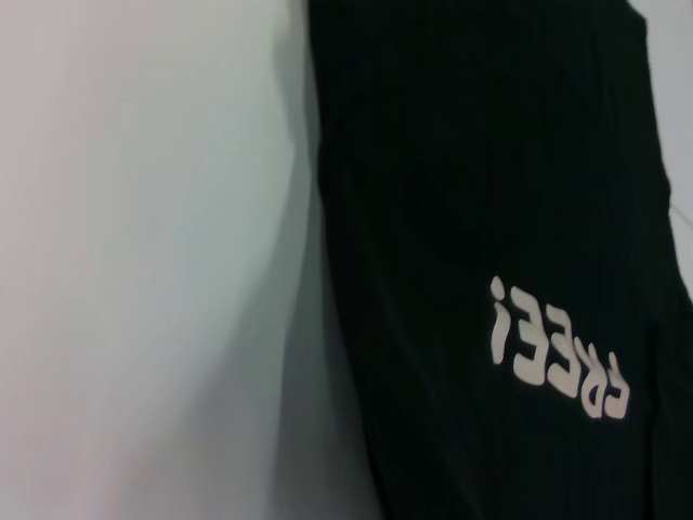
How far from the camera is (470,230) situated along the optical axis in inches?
13.87

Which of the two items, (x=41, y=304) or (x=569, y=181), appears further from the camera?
(x=569, y=181)

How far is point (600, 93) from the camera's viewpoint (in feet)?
1.86

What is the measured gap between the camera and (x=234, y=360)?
0.22 m

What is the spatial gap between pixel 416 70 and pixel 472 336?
0.460 feet

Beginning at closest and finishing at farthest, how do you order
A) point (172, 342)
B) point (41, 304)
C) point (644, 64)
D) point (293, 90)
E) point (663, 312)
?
point (41, 304) → point (172, 342) → point (293, 90) → point (663, 312) → point (644, 64)

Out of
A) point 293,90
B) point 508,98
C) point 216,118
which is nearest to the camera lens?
point 216,118

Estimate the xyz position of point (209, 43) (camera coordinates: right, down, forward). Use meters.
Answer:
(-0.048, -0.081, 0.244)

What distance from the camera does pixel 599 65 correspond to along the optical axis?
58.3 centimetres

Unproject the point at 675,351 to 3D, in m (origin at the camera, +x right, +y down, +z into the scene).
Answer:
(0.272, 0.071, 0.540)

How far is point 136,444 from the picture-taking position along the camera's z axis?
7.29 inches

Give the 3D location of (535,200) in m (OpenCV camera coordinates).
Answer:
(0.125, -0.041, 0.423)

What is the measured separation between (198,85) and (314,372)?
0.367ft

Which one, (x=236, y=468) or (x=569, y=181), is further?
(x=569, y=181)

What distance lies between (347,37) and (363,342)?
0.467 ft

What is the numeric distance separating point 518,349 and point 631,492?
15.1 cm

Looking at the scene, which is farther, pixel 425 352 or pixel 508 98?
pixel 508 98

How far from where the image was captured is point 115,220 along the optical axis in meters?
0.20

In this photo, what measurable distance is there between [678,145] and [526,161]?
0.43m

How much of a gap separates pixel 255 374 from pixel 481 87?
10.12 inches

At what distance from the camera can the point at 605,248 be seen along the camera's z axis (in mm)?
492

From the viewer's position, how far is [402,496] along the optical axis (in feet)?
0.82

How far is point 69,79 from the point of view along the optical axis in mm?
197
